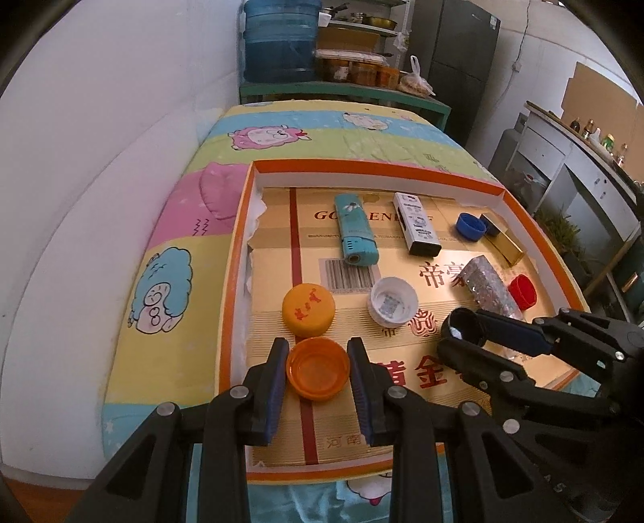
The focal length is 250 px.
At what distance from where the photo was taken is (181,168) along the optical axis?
26.1 cm

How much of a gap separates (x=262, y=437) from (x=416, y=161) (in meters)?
0.363

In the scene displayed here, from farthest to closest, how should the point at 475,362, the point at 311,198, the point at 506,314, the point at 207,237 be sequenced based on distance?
1. the point at 311,198
2. the point at 207,237
3. the point at 506,314
4. the point at 475,362

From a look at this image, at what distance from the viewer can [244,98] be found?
650 mm

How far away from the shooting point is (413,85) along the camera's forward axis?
68.6 centimetres

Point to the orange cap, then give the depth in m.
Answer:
(318, 372), 0.120 m

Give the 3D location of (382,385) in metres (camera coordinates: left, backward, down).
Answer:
(-0.023, -0.084, 0.039)

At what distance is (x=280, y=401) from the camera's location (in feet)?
0.295

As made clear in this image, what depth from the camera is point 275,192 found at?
8.59 inches

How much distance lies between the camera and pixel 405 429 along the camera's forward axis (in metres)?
0.061

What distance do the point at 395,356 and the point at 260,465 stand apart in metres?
0.096

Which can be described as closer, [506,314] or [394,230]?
[506,314]

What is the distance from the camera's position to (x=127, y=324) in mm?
132

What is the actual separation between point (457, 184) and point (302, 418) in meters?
0.268

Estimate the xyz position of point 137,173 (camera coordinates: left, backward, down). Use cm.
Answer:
(16.5, -16.4, -9.8)

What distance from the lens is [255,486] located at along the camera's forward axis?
8.7cm

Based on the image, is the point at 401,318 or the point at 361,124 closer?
the point at 401,318

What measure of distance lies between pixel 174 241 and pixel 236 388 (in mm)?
153
